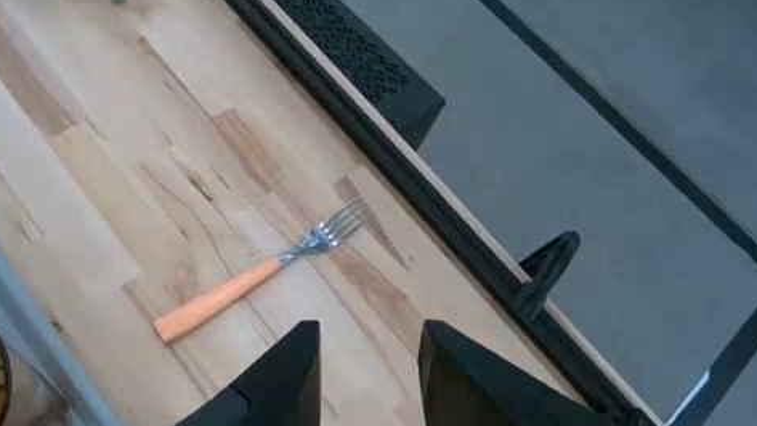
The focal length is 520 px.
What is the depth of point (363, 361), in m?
0.421
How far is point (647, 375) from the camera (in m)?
1.414
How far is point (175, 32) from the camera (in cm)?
51.3
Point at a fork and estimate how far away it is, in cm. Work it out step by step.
Location: (327, 234)
Endpoints: (159, 336), (366, 210)
Apparent size = sqrt((366 - 159)^2 + (336 - 210)^2) = 242 px
Actual size ≈ 20.8 cm
Depth = focal length * actual size / apparent size = 520 * 20.8 / 242 = 44.7 cm
